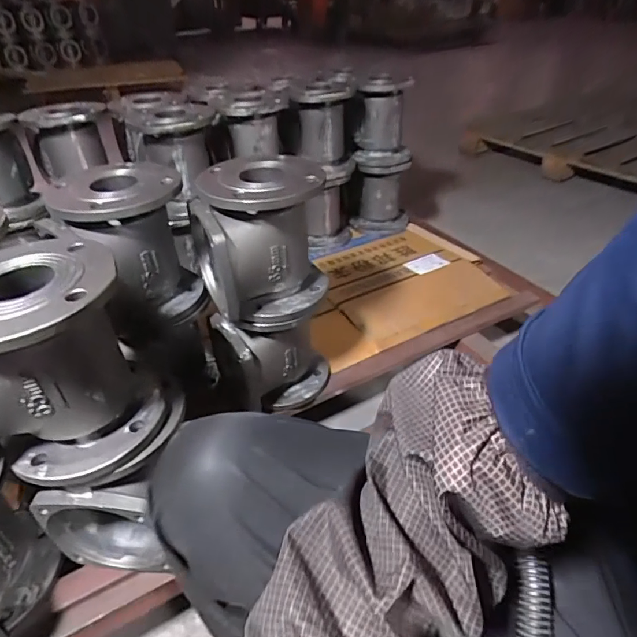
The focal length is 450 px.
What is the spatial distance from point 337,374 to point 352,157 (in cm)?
66.2

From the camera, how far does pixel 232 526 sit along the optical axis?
30.0 cm

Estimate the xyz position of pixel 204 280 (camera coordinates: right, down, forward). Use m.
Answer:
(-0.188, -0.064, 0.753)

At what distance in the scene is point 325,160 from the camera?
1.164 meters

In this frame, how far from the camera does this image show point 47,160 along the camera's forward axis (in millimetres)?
1044

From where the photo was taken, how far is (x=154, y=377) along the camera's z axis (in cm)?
61.2

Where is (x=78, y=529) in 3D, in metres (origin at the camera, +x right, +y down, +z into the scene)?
(-0.305, 0.268, 0.577)

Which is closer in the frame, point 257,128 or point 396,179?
point 257,128

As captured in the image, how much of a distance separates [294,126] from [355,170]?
0.255 meters

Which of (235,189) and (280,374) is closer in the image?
(235,189)

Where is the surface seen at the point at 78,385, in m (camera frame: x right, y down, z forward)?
(-0.243, 0.068, 0.460)

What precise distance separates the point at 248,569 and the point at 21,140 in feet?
3.831

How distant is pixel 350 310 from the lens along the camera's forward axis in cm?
103.0

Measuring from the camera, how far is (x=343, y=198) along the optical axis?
4.812 feet

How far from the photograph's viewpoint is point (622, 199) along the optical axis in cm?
169.8

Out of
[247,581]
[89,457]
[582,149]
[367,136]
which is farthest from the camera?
[582,149]

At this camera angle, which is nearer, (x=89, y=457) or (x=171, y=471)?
(x=171, y=471)

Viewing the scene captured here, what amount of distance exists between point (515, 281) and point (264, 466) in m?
1.000

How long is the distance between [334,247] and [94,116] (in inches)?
26.21

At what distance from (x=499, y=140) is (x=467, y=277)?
122.0 cm

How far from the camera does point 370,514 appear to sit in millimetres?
246

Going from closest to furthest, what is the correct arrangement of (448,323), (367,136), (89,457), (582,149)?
(89,457), (448,323), (367,136), (582,149)

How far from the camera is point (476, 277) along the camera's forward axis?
1.137 m
